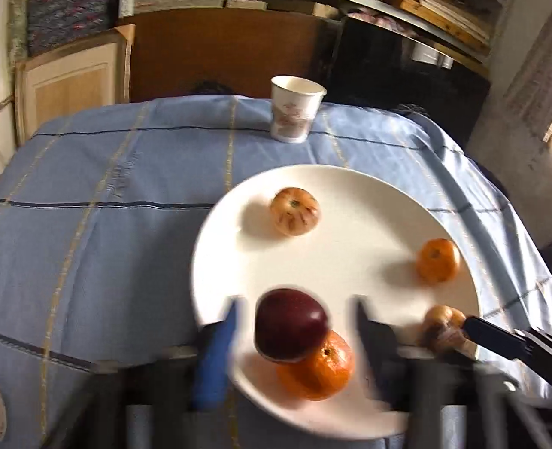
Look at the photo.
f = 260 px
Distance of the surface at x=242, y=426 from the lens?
0.14 metres.
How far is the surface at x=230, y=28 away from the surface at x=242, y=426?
1.20 metres.
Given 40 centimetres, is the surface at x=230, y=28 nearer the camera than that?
No.
